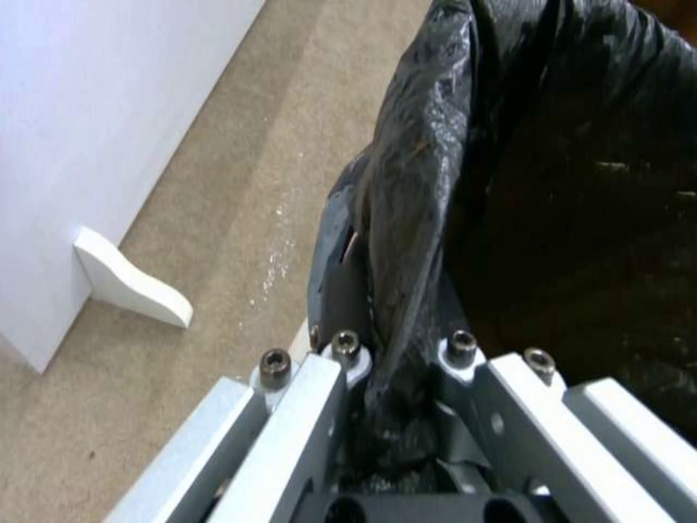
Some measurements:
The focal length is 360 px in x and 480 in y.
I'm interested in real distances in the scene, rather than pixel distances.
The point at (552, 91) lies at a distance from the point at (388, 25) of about 107.1 centimetres.
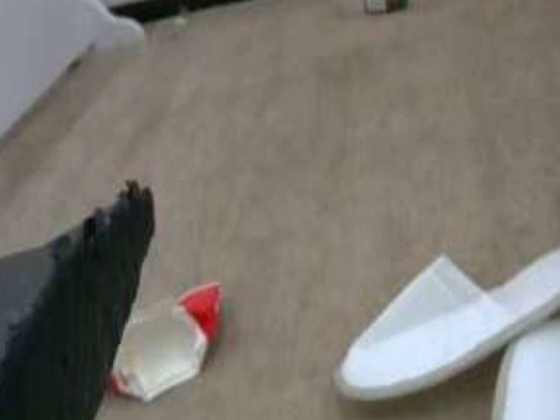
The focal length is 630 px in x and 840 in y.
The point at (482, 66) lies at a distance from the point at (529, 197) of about 34.0 centimetres.
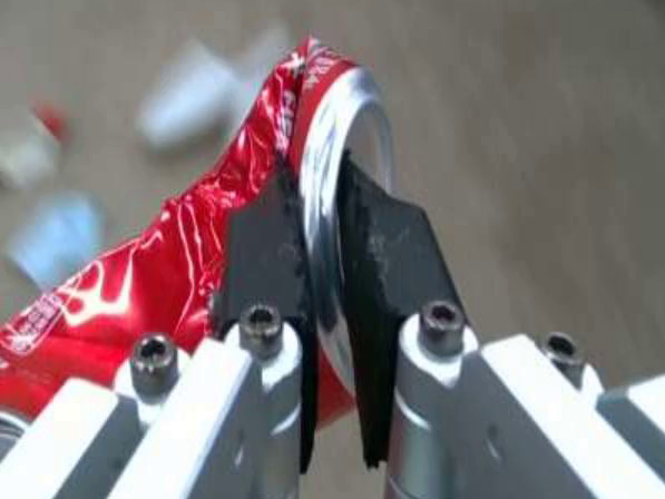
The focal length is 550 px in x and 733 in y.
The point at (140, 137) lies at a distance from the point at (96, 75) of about 21.6 centimetres.
